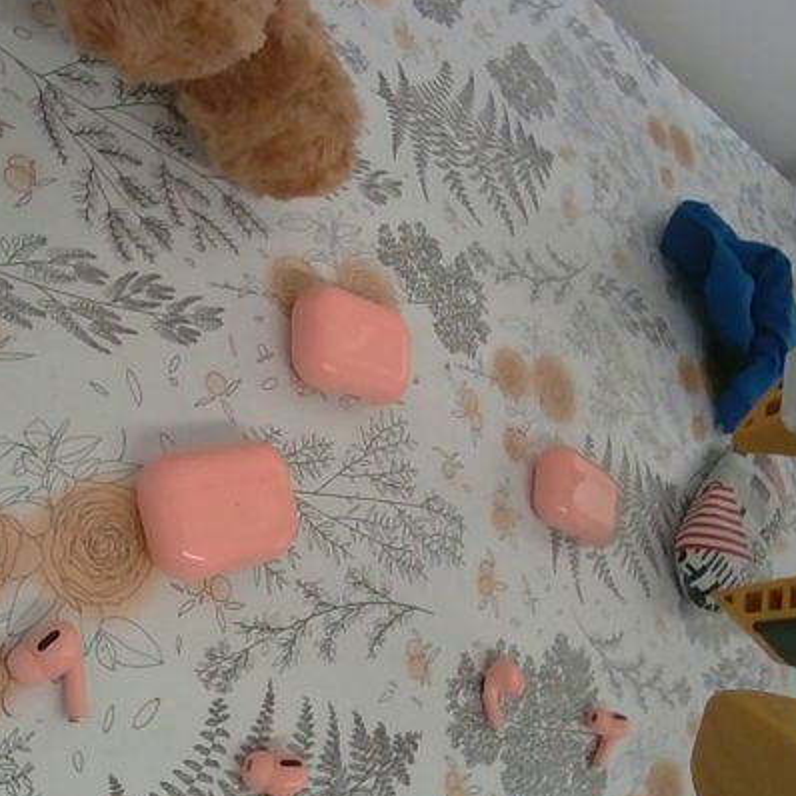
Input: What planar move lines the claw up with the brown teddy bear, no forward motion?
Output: Left 2.3 cm and up 8.2 cm.
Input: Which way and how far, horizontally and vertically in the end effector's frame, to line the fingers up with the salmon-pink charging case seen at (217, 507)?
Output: Left 3.0 cm and down 6.3 cm.
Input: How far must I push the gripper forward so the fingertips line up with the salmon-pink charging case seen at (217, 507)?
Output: Roughly 16.3 cm.
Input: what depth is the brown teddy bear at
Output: Roughly 22.0 cm.
